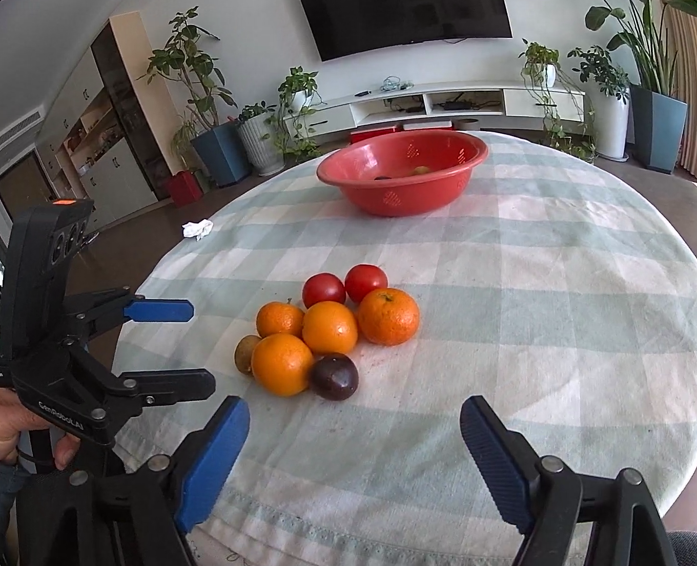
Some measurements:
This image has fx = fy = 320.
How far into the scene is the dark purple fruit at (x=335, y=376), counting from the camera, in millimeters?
170 mm

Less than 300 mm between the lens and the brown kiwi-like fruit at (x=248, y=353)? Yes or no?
yes

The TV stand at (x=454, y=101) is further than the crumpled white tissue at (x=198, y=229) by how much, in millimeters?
1378 mm

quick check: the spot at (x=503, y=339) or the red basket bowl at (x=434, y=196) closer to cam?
the spot at (x=503, y=339)

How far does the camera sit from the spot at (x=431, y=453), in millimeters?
136 mm

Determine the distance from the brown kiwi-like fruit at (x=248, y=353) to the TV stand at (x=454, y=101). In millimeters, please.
2222 mm

